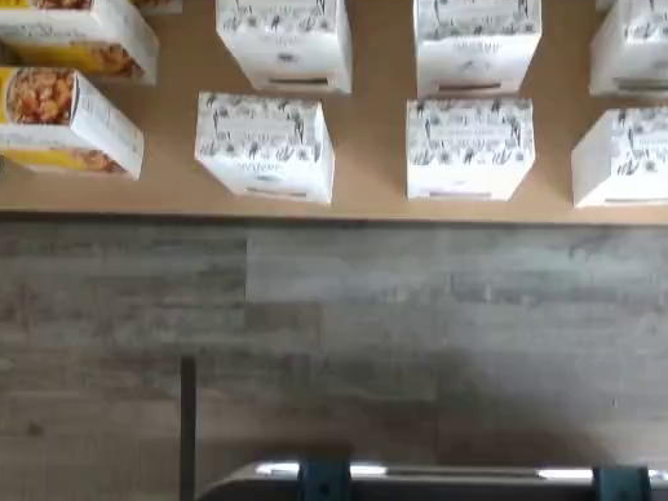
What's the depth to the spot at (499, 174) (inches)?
30.9 in
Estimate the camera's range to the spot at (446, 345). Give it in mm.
977 mm
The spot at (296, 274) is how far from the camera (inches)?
39.8 in
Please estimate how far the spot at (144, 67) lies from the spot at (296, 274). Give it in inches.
12.3 in
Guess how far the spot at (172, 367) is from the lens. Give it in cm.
100.9 cm
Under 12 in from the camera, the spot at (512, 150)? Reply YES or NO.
NO
